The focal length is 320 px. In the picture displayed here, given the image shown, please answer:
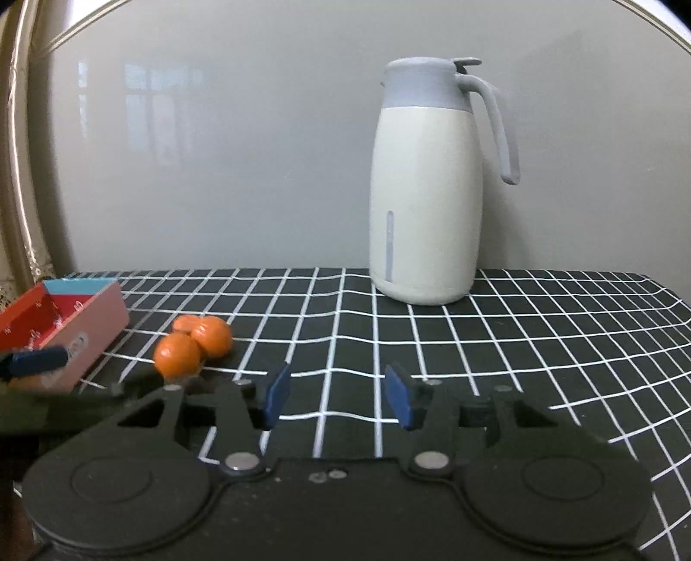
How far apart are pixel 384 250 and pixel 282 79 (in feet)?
0.923

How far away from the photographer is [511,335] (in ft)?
0.943

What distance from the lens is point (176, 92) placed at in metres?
0.383

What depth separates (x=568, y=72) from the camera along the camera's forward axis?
11.91 inches

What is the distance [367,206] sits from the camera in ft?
1.432

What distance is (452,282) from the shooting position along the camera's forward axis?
1.095 ft

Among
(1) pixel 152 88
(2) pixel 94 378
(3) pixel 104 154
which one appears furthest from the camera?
(3) pixel 104 154

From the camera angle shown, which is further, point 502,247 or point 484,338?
point 502,247

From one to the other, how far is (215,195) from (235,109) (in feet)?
0.445

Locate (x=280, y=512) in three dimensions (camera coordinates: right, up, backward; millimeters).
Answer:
(-10, -36, -43)

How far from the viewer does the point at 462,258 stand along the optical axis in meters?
0.327

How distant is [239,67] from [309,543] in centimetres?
50.6

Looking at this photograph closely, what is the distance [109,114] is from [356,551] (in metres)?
0.655

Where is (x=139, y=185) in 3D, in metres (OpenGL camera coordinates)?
(-0.343, 0.183, -0.455)

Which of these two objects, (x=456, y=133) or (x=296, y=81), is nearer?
(x=456, y=133)

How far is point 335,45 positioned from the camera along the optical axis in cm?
34.2

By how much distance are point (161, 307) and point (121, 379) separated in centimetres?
13.6

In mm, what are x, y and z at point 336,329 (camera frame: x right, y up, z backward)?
(-2, -36, -309)

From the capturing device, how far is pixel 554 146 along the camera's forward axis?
14.18 inches

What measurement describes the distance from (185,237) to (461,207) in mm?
420

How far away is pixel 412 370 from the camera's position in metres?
0.256

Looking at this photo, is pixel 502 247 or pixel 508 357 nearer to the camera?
pixel 508 357

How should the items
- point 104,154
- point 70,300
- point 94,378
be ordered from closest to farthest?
point 94,378 < point 70,300 < point 104,154
